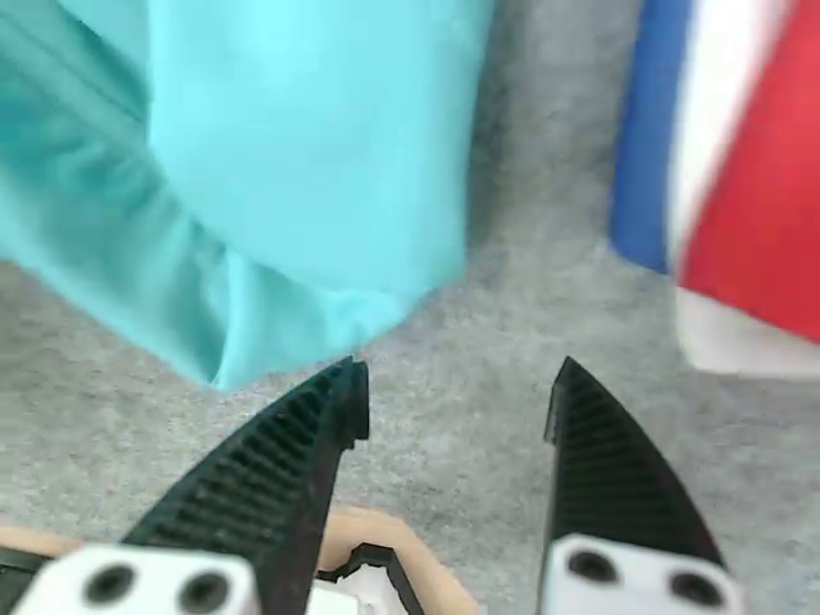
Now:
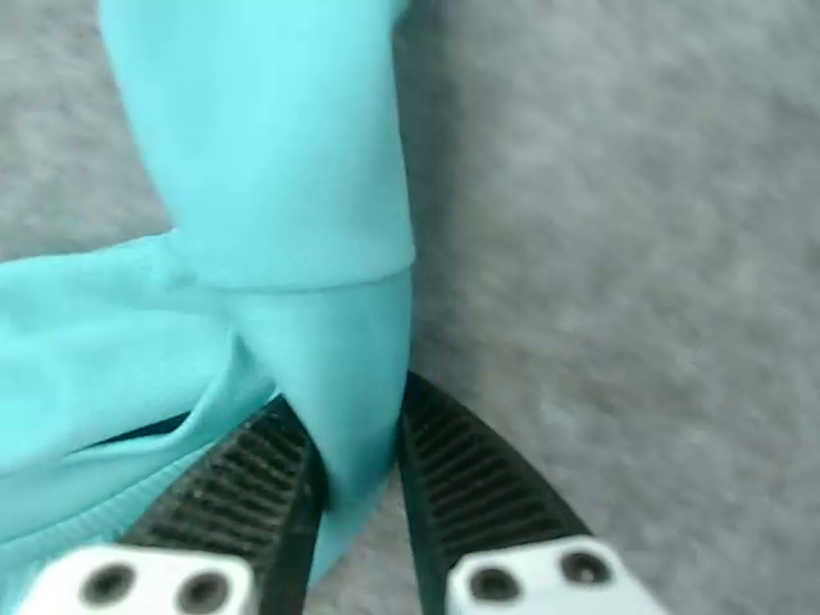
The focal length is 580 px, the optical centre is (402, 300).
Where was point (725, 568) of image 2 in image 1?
out of view
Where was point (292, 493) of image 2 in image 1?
on the gripper
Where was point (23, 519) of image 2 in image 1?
out of view
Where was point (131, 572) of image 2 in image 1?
on the gripper
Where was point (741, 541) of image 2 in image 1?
out of view
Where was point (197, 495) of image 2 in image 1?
on the gripper
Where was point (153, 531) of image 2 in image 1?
on the gripper
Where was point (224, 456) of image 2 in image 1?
on the gripper
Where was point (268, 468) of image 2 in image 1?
on the gripper
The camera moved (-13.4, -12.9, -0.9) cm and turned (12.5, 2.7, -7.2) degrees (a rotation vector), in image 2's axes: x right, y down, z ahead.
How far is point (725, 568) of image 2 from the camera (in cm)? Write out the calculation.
In image 1: out of view, so can't triangulate
Depth by eye ≈ 15.1 cm
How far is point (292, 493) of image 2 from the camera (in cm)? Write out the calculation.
In image 1: it moves with the camera, so can't triangulate
Depth by eye ≈ 9.3 cm
